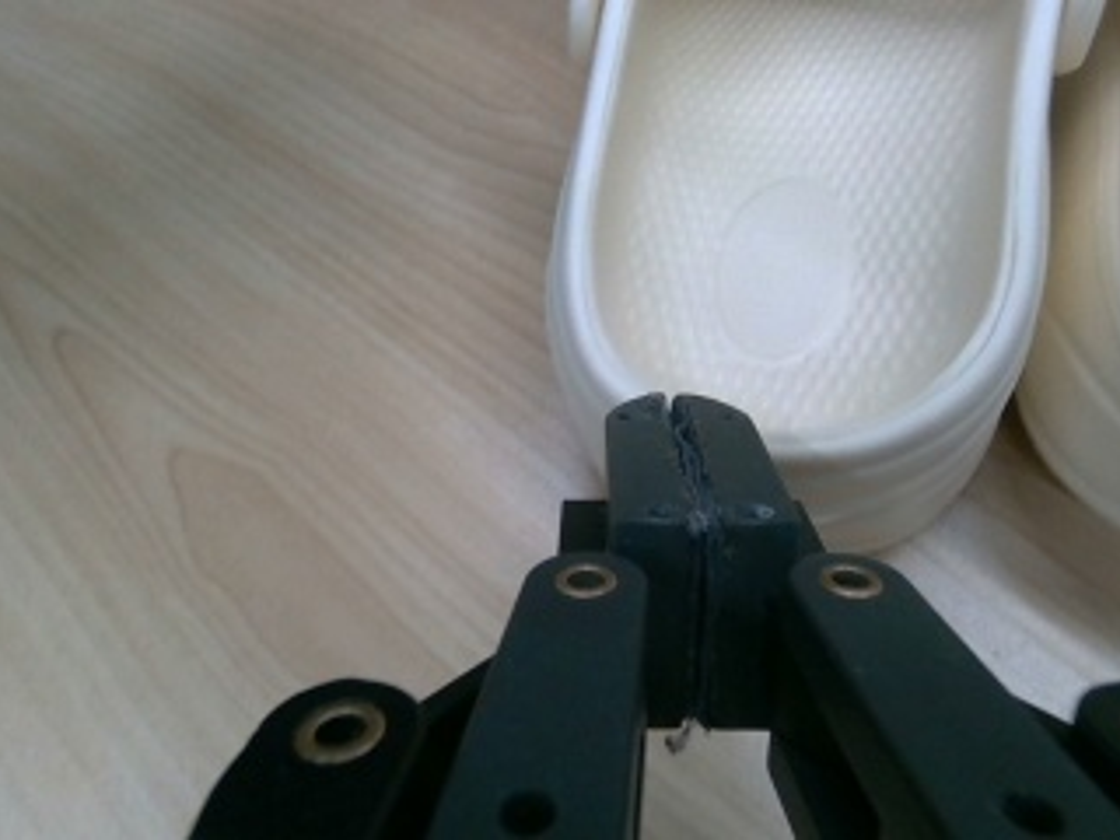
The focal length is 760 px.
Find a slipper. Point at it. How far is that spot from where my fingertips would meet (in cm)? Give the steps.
Where the fingertips would meet: at (671, 463), depth: about 11.2 cm
Slipper: at (743, 232), depth: about 14.4 cm
Ahead = object depth - fingertip depth = 14.4 - 11.2 = 3.2 cm
Right of the fingertips: about 1.6 cm
Down from the fingertips: about -4.2 cm
Total distance = sqrt(ahead^2 + right^2 + down^2) = sqrt(3.2^2 + 1.6^2 + (-4.2)^2) = 5.5 cm
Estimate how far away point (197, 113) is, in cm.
23.9
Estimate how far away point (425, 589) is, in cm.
15.7
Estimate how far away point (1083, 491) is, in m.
0.13
